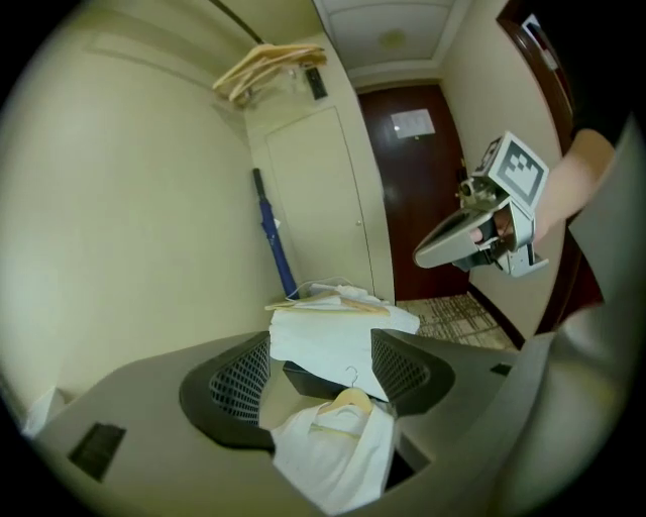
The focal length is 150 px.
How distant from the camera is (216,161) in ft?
1.501

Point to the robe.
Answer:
[339, 444]

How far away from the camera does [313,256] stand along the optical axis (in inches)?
29.36

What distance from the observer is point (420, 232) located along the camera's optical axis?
116.8cm

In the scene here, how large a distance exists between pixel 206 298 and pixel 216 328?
0.100 metres

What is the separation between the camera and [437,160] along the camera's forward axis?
0.944 metres

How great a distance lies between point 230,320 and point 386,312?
0.509 metres

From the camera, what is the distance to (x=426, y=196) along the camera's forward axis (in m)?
1.064

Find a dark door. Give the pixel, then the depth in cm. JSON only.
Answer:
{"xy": [419, 192], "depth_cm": 107.1}

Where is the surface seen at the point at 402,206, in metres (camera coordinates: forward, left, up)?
(1.142, -0.658, 0.411)

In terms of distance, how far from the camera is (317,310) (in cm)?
48.7

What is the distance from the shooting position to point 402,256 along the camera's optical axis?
1.274 meters

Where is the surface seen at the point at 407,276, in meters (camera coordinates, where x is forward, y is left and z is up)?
(1.318, -0.796, -0.189)

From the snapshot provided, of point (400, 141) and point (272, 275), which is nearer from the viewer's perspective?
point (272, 275)

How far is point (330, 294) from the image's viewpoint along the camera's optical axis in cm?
58.4

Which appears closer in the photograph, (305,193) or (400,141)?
(305,193)

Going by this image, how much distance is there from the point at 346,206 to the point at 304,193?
201mm

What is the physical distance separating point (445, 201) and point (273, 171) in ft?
4.341

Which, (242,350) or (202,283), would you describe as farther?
(202,283)

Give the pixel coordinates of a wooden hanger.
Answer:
[350, 397]
